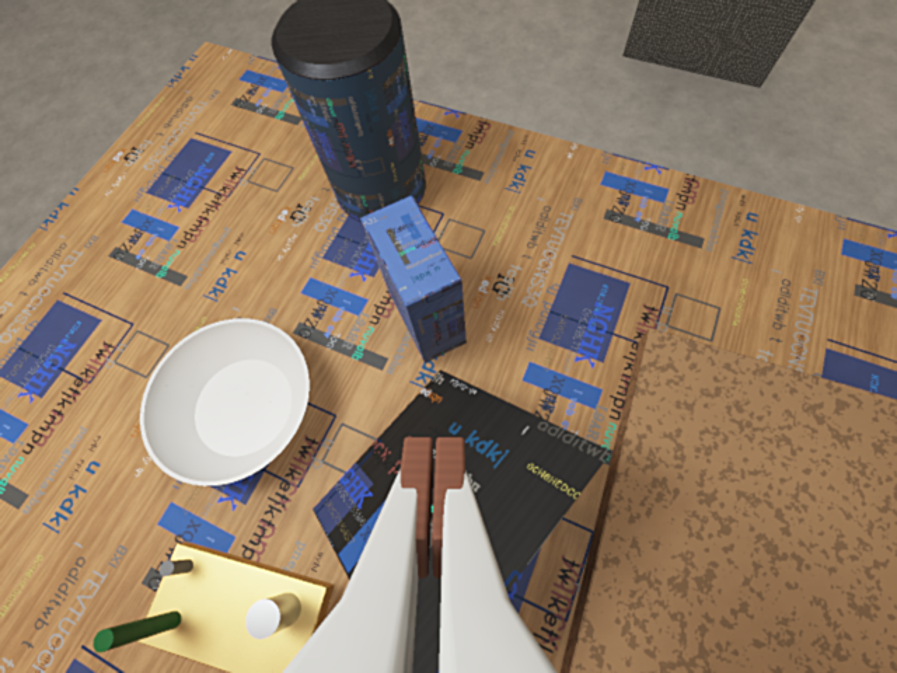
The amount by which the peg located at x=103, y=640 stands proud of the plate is 2 inches.
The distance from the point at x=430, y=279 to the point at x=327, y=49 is 5 inches.
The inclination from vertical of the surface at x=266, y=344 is 38°.
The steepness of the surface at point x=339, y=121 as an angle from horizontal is 90°.
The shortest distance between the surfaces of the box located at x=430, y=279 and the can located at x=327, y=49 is 2 inches.
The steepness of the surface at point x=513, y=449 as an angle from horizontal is 43°.
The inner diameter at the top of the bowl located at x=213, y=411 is 4 inches.
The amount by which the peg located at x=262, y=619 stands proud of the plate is 1 inch.
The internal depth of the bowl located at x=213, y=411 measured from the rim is 1 inch.
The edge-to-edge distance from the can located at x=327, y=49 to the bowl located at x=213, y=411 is 4 inches.
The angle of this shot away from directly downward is 23°.
